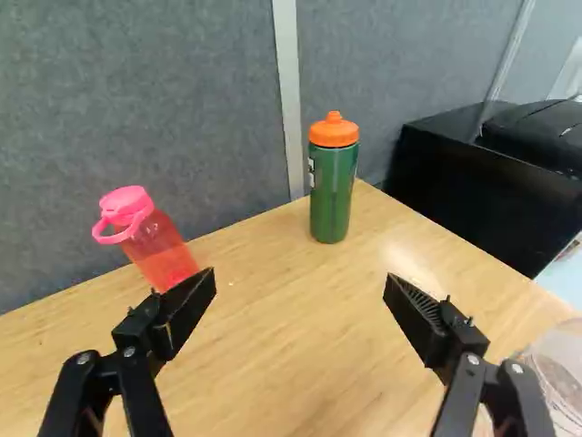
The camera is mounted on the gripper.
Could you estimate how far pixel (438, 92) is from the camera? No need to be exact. About 63 cm
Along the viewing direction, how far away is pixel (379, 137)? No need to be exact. About 60 cm
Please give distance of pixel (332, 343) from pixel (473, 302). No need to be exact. About 22 cm
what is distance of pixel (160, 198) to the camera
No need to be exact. About 39 cm
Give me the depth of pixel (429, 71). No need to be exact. About 56 cm
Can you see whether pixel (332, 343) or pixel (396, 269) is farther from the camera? Pixel (396, 269)
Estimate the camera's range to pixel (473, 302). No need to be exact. About 31 cm
